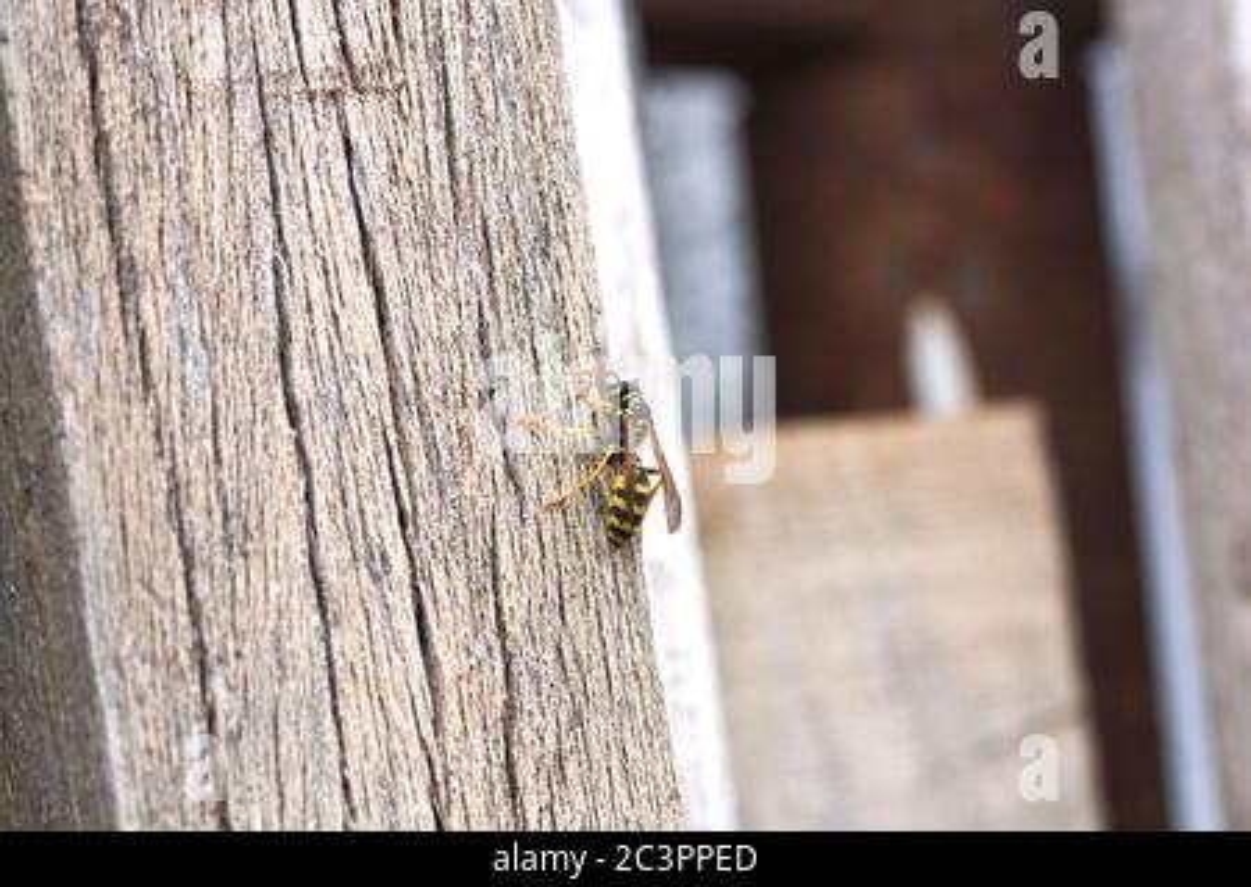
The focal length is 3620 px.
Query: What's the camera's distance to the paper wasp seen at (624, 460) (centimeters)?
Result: 32.3
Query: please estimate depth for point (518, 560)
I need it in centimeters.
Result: 30.5
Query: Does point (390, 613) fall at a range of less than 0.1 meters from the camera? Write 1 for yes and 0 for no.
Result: 0
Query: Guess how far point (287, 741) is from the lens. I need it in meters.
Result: 0.294
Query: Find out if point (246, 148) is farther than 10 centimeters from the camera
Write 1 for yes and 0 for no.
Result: 1
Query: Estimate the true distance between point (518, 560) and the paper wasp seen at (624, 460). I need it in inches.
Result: 0.8
